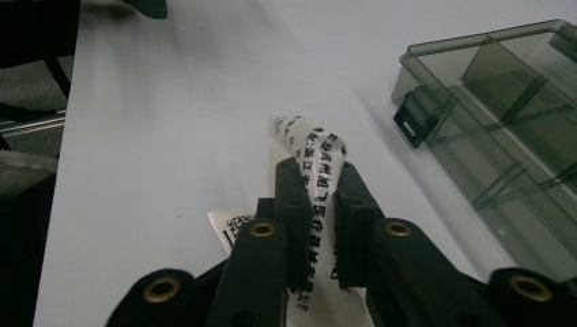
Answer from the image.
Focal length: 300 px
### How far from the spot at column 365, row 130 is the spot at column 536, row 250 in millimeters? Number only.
110

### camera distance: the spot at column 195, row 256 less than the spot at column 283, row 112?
Yes.

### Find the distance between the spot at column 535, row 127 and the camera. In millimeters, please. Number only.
183

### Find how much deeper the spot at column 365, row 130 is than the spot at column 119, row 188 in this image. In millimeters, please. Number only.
29

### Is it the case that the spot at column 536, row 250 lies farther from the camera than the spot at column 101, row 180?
No.

